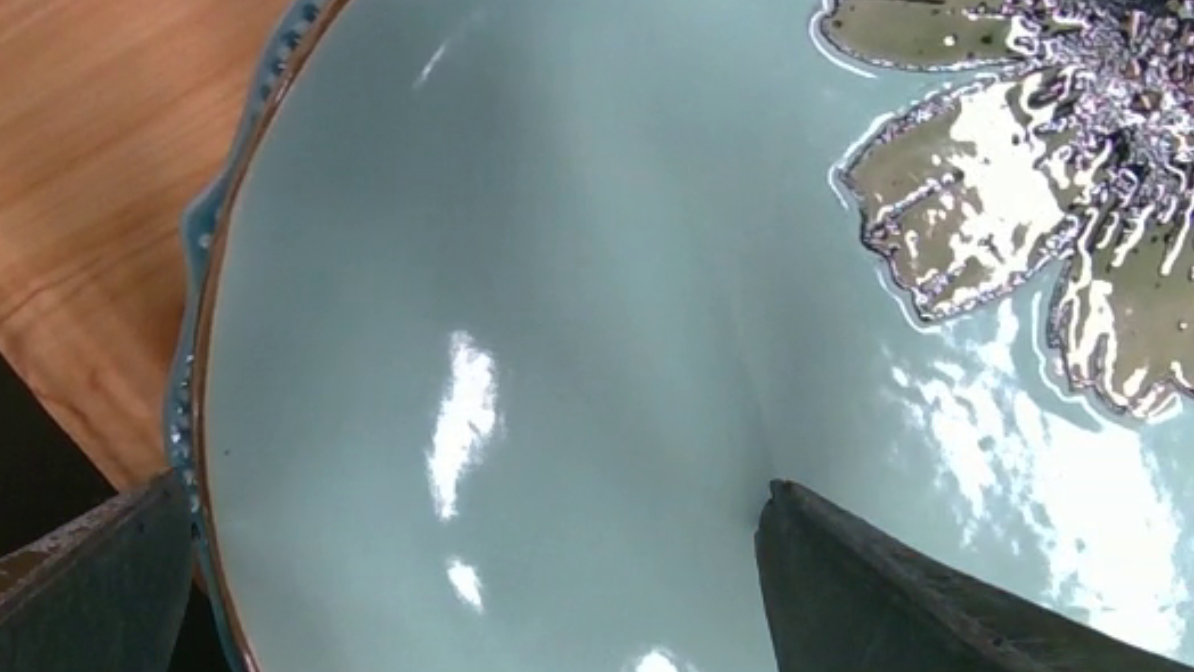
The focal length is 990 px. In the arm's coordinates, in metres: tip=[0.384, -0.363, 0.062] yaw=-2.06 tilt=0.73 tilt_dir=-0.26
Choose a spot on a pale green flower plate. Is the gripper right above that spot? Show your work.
Pale green flower plate: pixel (778, 285)
Spot straight below the gripper: (480, 488)
Offset right in the picture ≈ 0.043 m
Offset up in the picture ≈ 0.033 m
Picture right, in the arm's axes = (cos(yaw), sin(yaw)) = (cos(-2.06), sin(-2.06)) = (-0.470, -0.883)
Picture up, in the arm's axes = (-sin(yaw), cos(yaw)) = (0.883, -0.470)
Move = offset right × picture right + offset up × picture up = 0.043 × (-0.470, -0.883) + 0.033 × (0.883, -0.470) = (0.009, -0.053) m
New position = tip + move = (0.384, -0.363) + (0.009, -0.053) = (0.393, -0.416) m
Length of the move = √(0.009² + (-0.053)²) = 0.054 m
Lined up (within 0.02 m)? 0.054 ≥ 0.02, so no
